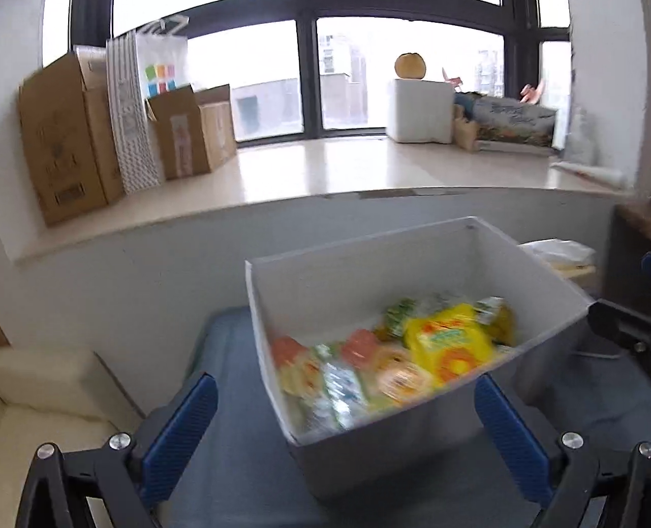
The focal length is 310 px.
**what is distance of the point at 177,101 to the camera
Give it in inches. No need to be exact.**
roughly 22 in

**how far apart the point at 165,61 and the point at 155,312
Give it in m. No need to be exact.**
roughly 0.64 m

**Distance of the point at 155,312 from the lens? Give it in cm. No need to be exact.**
roughly 52 cm

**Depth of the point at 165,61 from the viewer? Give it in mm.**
roughly 619 mm

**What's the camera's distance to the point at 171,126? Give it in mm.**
roughly 601 mm

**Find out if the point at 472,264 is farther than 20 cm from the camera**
yes

